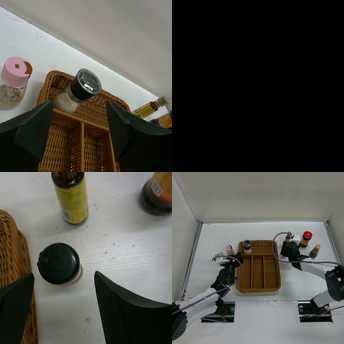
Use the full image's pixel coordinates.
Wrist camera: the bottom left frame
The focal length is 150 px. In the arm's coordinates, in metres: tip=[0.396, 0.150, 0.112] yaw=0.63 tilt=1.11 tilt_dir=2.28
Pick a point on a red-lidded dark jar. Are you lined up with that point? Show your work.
Red-lidded dark jar: pixel (166, 188)
Going straight down, the gripper lands at: (63, 275)
Gap right in the picture ≈ 0.126 m
Gap up in the picture ≈ 0.106 m
Picture right, in the arm's axes = (cos(yaw), sin(yaw)) = (cos(0.63), sin(0.63)) = (0.808, 0.589)
Picture up, in the arm's axes = (-sin(yaw), cos(yaw)) = (-0.589, 0.808)
Move = gap right × picture right + gap up × picture up = 0.126 × (0.808, 0.589) + 0.106 × (-0.589, 0.808) = (0.039, 0.160) m
New position = tip + move = (0.396, 0.150) + (0.039, 0.160) = (0.435, 0.310) m
Distance to move = √(0.039² + 0.160²) = 0.165 m
Lined up (within 0.02 m)? 0.165 ≥ 0.02, so no
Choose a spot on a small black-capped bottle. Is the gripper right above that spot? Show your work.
Small black-capped bottle: pixel (59, 263)
Going straight down, the gripper lands at: (63, 275)
Gap right in the picture ≈ -0.001 m
Gap up in the picture ≈ 0.011 m
Picture right, in the arm's axes = (cos(yaw), sin(yaw)) = (cos(0.63), sin(0.63)) = (0.808, 0.589)
Picture up, in the arm's axes = (-sin(yaw), cos(yaw)) = (-0.589, 0.808)
Move = gap right × picture right + gap up × picture up = -0.001 × (0.808, 0.589) + 0.011 × (-0.589, 0.808) = (-0.007, 0.008) m
New position = tip + move = (0.396, 0.150) + (-0.007, 0.008) = (0.389, 0.158) m
Distance to move = √((-0.007)² + 0.008²) = 0.011 m
Lined up (within 0.02 m)? 0.011 < 0.02, so yes
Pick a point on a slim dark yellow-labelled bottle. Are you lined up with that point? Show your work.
Slim dark yellow-labelled bottle: pixel (70, 194)
Going straight down, the gripper lands at: (63, 275)
Gap right in the picture ≈ 0.008 m
Gap up in the picture ≈ 0.093 m
Picture right, in the arm's axes = (cos(yaw), sin(yaw)) = (cos(0.63), sin(0.63)) = (0.808, 0.589)
Picture up, in the arm's axes = (-sin(yaw), cos(yaw)) = (-0.589, 0.808)
Move = gap right × picture right + gap up × picture up = 0.008 × (0.808, 0.589) + 0.093 × (-0.589, 0.808) = (-0.048, 0.080) m
New position = tip + move = (0.396, 0.150) + (-0.048, 0.080) = (0.348, 0.230) m
Distance to move = √((-0.048)² + 0.080²) = 0.093 m
Lined up (within 0.02 m)? 0.093 ≥ 0.02, so no
